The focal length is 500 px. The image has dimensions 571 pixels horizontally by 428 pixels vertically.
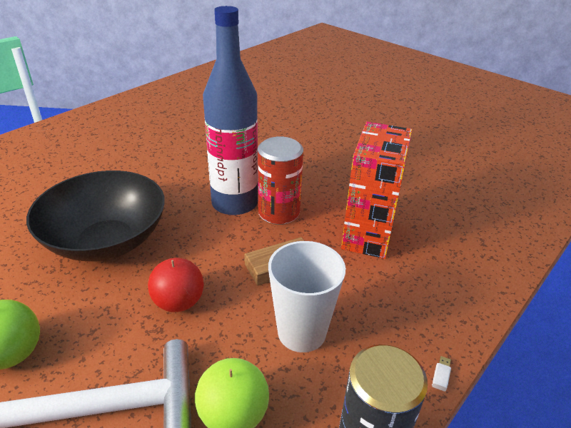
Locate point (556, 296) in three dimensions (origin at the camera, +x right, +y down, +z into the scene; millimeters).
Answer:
(1057, 322, 1937)

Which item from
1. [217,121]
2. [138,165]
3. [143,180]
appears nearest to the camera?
[217,121]

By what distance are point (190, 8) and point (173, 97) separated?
1.769 meters

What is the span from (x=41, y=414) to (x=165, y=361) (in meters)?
0.128

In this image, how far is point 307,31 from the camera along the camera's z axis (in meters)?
1.487

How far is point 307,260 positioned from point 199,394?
7.52 inches

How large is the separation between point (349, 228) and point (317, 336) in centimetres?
18.6

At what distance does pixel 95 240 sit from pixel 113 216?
0.056m

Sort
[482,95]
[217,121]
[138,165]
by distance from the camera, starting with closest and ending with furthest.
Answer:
1. [217,121]
2. [138,165]
3. [482,95]

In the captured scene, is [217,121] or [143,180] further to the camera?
[143,180]

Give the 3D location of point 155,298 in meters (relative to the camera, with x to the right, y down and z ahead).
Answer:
(-0.156, 0.101, 0.594)

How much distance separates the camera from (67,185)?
2.439 ft

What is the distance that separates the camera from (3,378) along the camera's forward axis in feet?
1.786

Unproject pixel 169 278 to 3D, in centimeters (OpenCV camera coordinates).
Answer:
(-13.8, 7.7, 58.8)

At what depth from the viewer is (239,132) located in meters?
0.695

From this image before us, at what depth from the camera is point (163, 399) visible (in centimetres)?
51.2

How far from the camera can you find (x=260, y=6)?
261.7 centimetres

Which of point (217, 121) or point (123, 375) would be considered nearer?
point (123, 375)

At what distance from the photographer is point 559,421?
1525 mm

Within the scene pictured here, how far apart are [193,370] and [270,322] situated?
4.34 inches

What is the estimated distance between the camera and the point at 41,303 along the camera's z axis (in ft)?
2.065

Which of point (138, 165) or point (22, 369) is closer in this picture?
point (22, 369)

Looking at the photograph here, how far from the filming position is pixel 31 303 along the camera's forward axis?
0.629m
